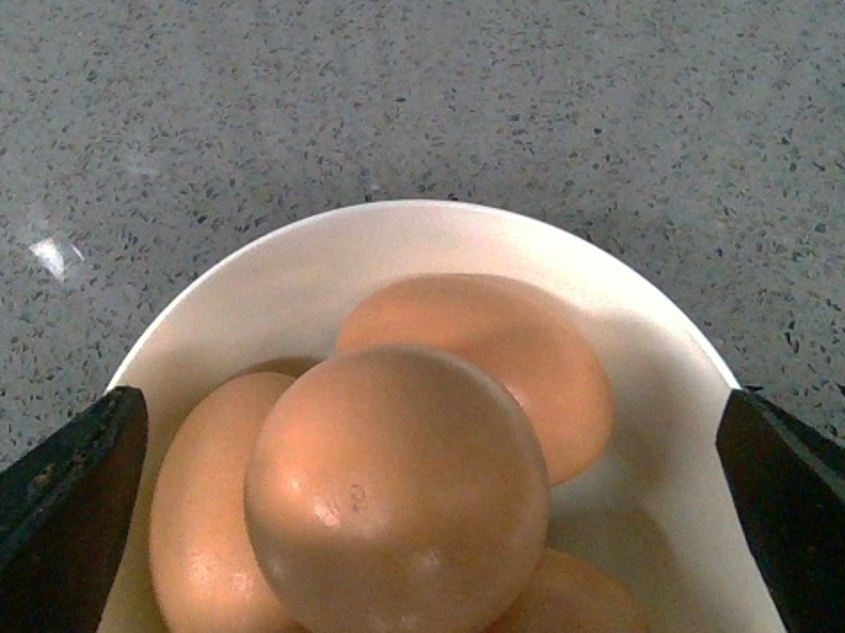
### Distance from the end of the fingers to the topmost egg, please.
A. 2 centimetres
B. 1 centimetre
A.

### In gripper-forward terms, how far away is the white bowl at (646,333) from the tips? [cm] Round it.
3 centimetres

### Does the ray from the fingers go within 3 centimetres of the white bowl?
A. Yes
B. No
B.

